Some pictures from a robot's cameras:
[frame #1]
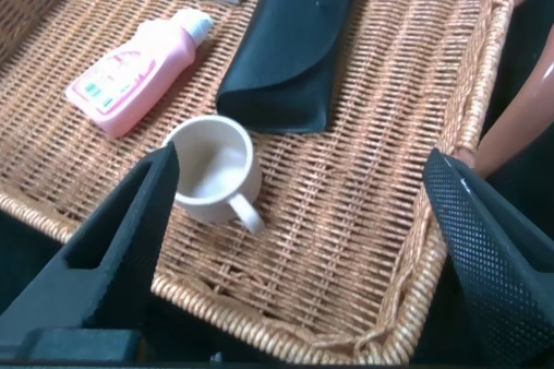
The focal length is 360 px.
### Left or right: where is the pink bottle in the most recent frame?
Left.

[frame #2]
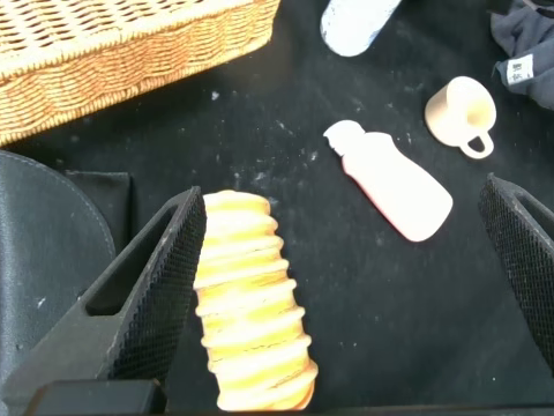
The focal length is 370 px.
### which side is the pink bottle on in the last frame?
Right.

